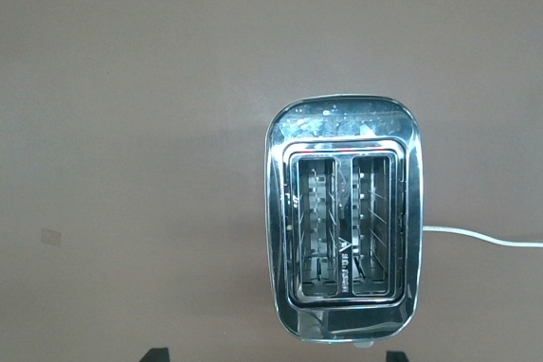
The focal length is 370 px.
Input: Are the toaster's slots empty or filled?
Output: The slots are empty.
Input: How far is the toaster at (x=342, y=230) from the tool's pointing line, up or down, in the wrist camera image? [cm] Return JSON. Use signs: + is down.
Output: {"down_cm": -3.1}
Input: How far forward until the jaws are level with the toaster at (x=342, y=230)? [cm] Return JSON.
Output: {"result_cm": 20.8}
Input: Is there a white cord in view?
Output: Yes, on the right.
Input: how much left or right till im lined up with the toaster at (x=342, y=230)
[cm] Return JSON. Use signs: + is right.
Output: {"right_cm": 5.0}
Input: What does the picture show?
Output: A shiny metal two-slot toaster with a white cord sits on a plain brownish surface, seen from above.
